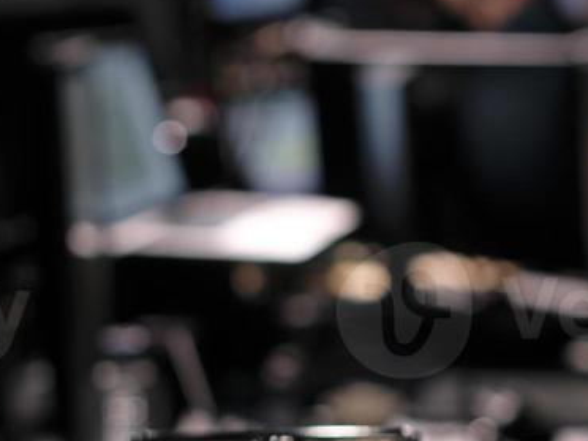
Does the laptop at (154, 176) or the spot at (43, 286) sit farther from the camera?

the laptop at (154, 176)

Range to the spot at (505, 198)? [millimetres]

~1625 mm

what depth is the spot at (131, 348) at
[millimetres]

~1663 mm

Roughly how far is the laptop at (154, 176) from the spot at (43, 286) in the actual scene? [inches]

~14.5 in

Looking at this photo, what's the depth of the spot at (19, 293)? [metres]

~1.366 m

